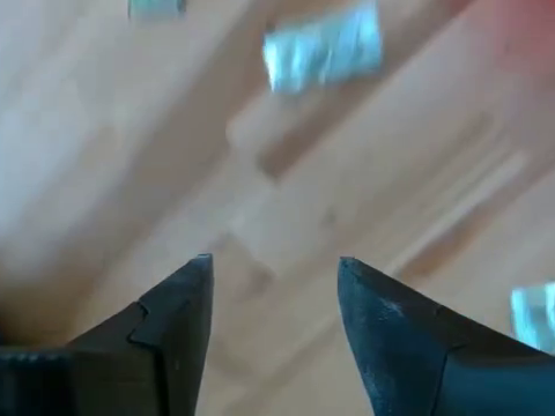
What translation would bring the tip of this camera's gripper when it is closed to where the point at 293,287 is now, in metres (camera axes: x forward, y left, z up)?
(0.125, -0.008, -0.029)

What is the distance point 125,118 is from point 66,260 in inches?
4.02

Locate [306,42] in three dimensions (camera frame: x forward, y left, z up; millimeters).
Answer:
(211, -16, 93)

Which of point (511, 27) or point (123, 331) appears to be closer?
point (123, 331)

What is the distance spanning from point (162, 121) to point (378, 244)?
0.149 metres

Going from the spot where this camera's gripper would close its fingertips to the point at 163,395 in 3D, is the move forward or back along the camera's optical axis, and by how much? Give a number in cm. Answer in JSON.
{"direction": "back", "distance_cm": 4.8}

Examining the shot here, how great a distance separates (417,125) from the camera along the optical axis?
218 mm

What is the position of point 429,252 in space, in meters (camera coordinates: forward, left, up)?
(0.229, -0.089, -0.026)

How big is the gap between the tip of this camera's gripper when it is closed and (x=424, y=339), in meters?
0.050

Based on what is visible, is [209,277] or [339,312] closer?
[209,277]

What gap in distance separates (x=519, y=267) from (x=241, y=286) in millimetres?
165

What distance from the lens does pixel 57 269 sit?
0.777 ft

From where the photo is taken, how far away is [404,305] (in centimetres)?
7.7

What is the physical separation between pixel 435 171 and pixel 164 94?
0.164 metres

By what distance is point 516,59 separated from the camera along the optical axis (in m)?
0.212

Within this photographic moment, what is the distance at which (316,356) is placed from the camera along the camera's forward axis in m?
0.241

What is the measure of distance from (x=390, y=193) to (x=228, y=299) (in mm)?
119

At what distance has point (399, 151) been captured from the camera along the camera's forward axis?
0.221 m

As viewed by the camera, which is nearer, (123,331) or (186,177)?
(123,331)

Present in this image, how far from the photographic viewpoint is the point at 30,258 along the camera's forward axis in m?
0.236

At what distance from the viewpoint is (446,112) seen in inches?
8.54

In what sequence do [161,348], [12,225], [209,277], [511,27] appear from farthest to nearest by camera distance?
[12,225] → [511,27] → [209,277] → [161,348]

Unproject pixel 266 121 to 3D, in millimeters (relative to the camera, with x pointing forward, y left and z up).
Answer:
(220, 7, 50)

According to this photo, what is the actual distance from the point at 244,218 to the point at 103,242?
0.094 meters

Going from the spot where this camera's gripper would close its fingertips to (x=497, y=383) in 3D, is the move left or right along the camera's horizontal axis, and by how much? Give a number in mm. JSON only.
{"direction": "right", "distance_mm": 28}

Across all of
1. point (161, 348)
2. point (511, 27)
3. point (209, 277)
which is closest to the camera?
point (161, 348)

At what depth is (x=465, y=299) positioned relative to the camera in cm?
23.2
